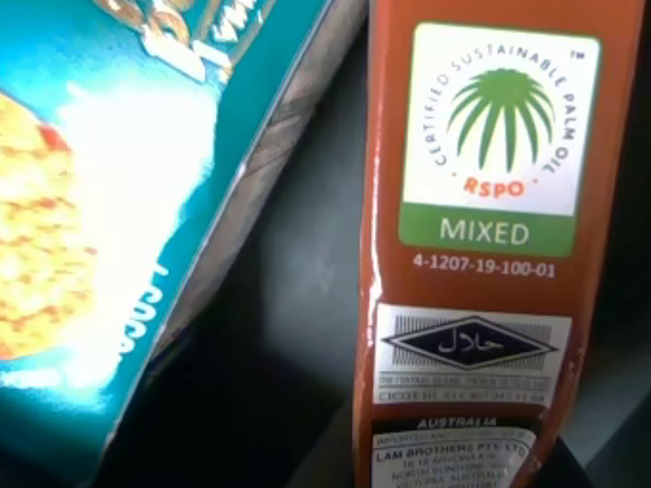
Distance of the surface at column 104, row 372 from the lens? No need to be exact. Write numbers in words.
fifteen centimetres
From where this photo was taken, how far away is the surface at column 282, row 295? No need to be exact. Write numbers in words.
eighteen centimetres
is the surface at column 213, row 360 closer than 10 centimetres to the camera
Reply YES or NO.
NO
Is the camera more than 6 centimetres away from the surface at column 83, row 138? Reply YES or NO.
YES
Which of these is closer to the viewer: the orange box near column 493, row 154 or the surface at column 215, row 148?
the orange box near column 493, row 154
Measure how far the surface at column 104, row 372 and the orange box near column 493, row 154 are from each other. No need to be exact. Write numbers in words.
eleven centimetres
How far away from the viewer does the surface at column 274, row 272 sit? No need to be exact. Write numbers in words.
eighteen centimetres
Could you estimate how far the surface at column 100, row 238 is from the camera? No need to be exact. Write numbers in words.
thirteen centimetres
